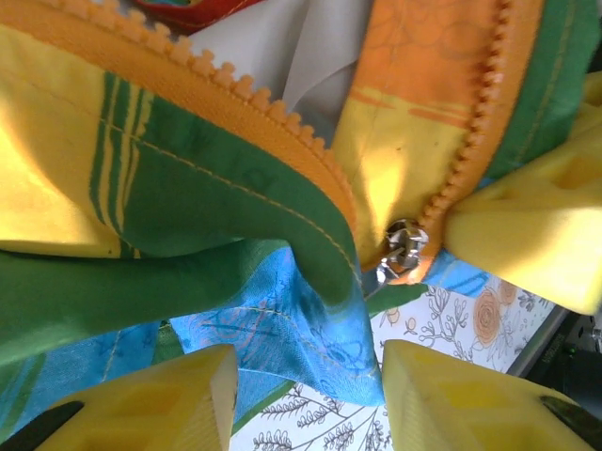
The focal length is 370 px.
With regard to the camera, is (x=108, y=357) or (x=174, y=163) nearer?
(x=174, y=163)

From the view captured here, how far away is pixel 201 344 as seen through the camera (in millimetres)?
122

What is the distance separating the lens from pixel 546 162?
3.42 inches

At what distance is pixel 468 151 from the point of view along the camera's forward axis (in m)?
0.085

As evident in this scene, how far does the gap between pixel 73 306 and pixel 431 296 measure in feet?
0.646

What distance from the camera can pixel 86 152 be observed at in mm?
62

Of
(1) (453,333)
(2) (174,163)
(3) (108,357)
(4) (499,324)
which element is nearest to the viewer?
(2) (174,163)

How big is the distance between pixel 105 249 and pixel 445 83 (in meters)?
0.081

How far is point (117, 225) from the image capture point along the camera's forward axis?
0.069 m

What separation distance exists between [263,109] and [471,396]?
6.8 cm

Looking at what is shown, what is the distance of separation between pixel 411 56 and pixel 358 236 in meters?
0.044

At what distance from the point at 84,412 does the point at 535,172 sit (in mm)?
106

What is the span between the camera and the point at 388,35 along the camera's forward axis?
0.260 feet

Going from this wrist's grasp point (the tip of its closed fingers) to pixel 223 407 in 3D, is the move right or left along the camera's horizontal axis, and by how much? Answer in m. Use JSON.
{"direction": "left", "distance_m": 0.019}

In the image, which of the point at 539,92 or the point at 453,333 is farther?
the point at 453,333

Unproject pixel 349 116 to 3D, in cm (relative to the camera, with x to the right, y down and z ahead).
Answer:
(1.0, -2.5, 8.3)

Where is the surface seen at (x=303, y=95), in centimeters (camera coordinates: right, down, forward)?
(0.0, -3.1, 8.6)

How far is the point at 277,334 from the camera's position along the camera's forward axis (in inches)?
4.94

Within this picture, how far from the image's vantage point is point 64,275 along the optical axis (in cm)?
7.0

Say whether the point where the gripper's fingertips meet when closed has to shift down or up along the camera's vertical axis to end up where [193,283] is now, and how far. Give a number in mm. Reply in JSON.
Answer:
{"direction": "up", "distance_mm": 21}

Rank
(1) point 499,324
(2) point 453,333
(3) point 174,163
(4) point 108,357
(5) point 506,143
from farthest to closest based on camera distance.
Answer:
(1) point 499,324, (2) point 453,333, (4) point 108,357, (5) point 506,143, (3) point 174,163

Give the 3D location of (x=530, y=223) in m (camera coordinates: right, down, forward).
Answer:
(0.051, -0.001, 0.083)

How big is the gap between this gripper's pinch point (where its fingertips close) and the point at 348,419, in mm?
102

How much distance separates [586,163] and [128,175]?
0.097 meters

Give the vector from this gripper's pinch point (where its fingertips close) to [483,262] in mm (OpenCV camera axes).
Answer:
(45, -25, 1)

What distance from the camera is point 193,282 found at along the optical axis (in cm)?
8.5

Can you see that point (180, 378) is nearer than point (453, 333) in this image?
Yes
